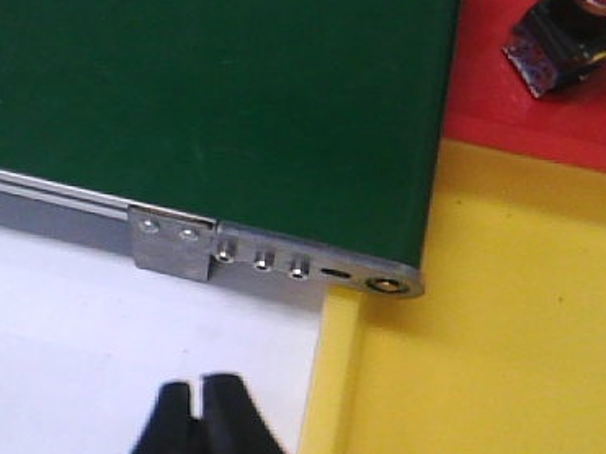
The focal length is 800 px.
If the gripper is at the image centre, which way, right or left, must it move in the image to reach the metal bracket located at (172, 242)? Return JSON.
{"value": "left"}
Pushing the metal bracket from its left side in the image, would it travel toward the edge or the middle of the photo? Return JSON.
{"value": "the middle"}
